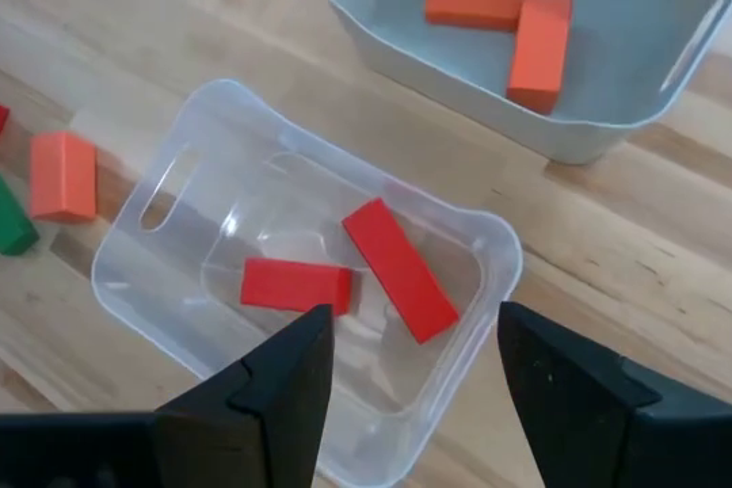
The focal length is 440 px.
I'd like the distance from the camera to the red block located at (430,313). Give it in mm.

256mm

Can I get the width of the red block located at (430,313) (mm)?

28mm

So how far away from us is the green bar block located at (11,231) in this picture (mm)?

328mm

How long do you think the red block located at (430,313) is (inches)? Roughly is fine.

3in

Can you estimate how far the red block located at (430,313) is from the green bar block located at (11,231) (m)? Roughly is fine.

0.32m

